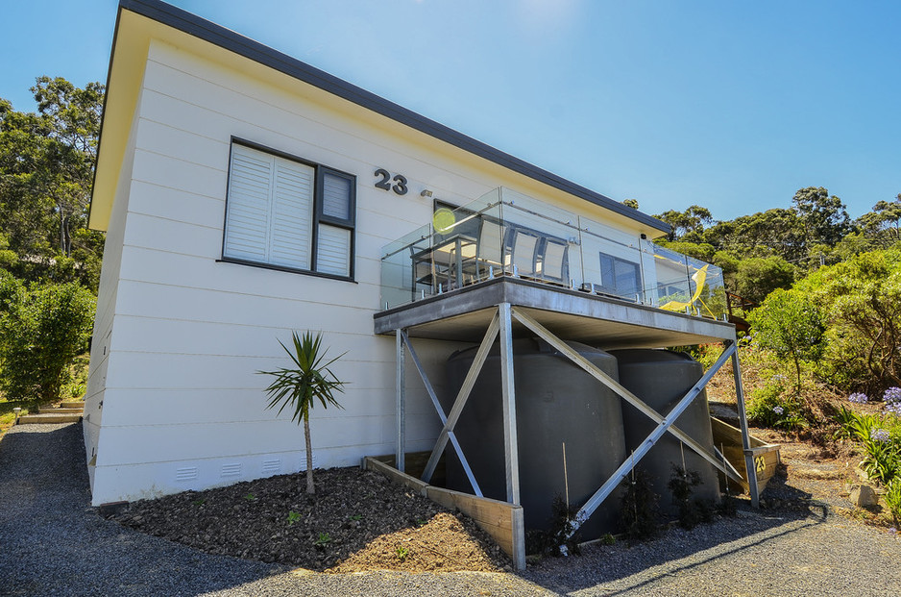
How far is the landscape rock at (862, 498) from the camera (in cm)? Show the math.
Edges: (849, 497), (879, 497)
True size ≈ 38.4 cm
Size in the image = 879 - 849 = 30 px
Focal length ≈ 450 px
Distance = focal length × true size / size in the image = 450 × 38.4 / 30 = 576.0 cm
